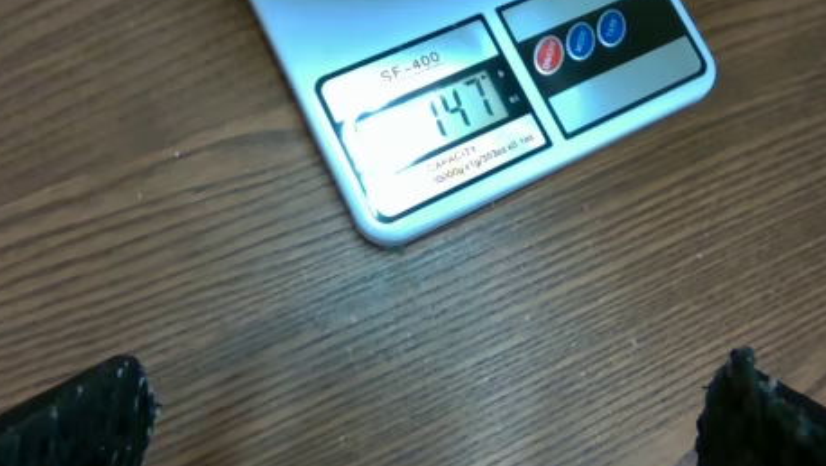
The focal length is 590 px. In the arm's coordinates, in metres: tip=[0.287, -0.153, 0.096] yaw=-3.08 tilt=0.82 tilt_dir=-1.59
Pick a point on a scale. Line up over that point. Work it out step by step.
Scale: at (486, 53)
Spot straight below the gripper: (407, 396)
Offset right in the picture ≈ 0.023 m
Offset up in the picture ≈ 0.118 m
Picture right, in the arm's axes = (cos(yaw), sin(yaw)) = (cos(-3.08), sin(-3.08)) = (-0.998, -0.062)
Picture up, in the arm's axes = (-sin(yaw), cos(yaw)) = (0.062, -0.998)
Move = offset right × picture right + offset up × picture up = 0.023 × (-0.998, -0.062) + 0.118 × (0.062, -0.998) = (-0.016, -0.119) m
Goal = tip + move = (0.287, -0.153) + (-0.016, -0.119) = (0.271, -0.272) m
Distance to move = √((-0.016)² + (-0.119)²) = 0.120 m
Lined up to begin with (within 0.02 m)? 0.120 ≥ 0.02, so no
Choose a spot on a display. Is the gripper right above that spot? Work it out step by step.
Display: at (406, 130)
Spot straight below the gripper: (407, 396)
Offset right in the picture ≈ -0.005 m
Offset up in the picture ≈ 0.086 m
Picture right, in the arm's axes = (cos(yaw), sin(yaw)) = (cos(-3.08), sin(-3.08)) = (-0.998, -0.062)
Picture up, in the arm's axes = (-sin(yaw), cos(yaw)) = (0.062, -0.998)
Move = offset right × picture right + offset up × picture up = -0.005 × (-0.998, -0.062) + 0.086 × (0.062, -0.998) = (0.010, -0.086) m
Goal = tip + move = (0.287, -0.153) + (0.010, -0.086) = (0.297, -0.239) m
Distance to move = √(0.010² + (-0.086)²) = 0.087 m
Lined up (within 0.02 m)? 0.087 ≥ 0.02, so no
